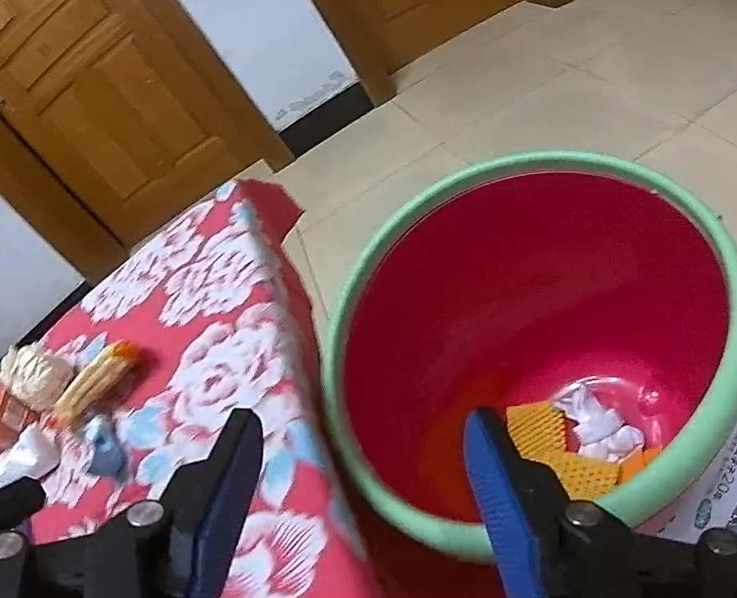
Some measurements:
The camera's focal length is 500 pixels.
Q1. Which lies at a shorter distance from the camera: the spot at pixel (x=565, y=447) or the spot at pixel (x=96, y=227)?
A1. spot at pixel (x=565, y=447)

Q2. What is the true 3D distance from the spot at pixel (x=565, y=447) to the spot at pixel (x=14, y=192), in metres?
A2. 1.95

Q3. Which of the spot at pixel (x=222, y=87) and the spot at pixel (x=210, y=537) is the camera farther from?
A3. spot at pixel (x=222, y=87)

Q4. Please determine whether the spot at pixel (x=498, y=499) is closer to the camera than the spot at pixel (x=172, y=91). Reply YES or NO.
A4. YES.

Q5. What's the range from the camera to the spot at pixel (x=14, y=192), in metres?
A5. 1.51

